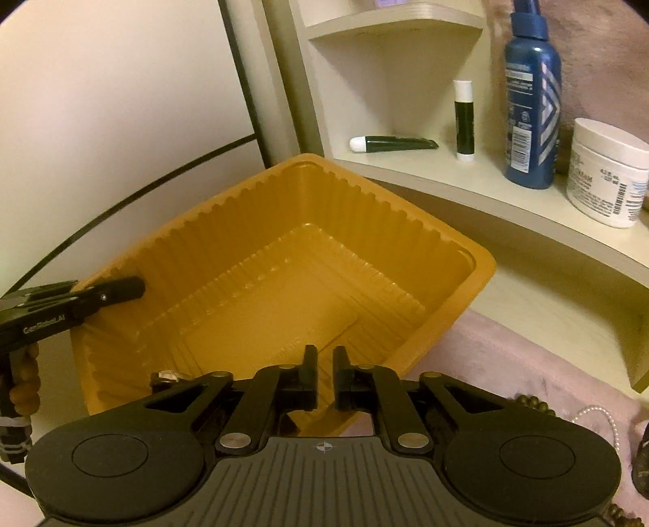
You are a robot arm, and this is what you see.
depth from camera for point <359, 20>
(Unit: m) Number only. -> 0.157
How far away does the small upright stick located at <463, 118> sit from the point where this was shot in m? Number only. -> 0.194
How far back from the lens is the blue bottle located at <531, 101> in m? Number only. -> 0.132
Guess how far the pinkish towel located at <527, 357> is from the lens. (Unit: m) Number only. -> 0.174
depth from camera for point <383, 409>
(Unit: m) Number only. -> 0.068
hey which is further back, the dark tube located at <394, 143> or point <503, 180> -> dark tube located at <394, 143>
